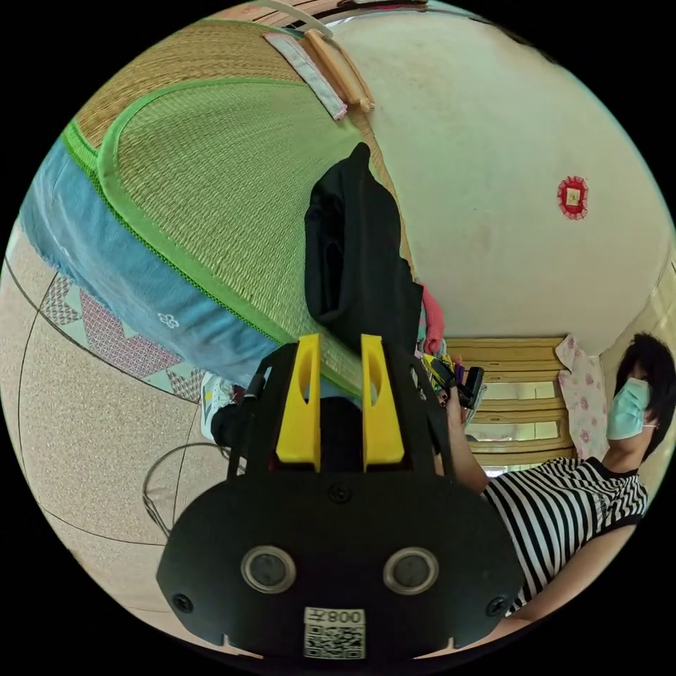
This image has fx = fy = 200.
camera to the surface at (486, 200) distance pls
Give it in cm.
73.4

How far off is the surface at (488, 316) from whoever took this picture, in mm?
1548

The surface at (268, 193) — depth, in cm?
20.4

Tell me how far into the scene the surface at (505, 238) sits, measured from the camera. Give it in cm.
87.9

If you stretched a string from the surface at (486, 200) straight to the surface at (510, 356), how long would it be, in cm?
155.8

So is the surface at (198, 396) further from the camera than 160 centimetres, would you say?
no

